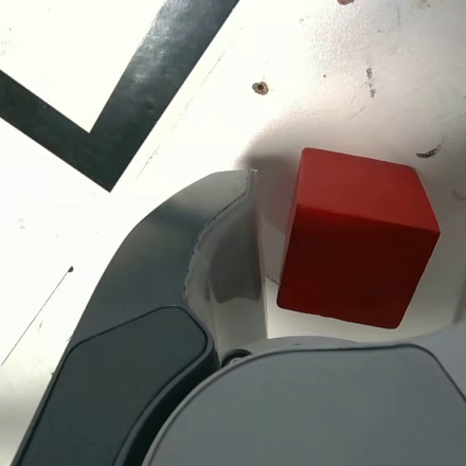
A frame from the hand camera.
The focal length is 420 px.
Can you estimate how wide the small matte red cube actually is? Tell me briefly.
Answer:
That'd be about 0.039 m.
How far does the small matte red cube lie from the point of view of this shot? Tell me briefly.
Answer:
0.115 m, roughly.
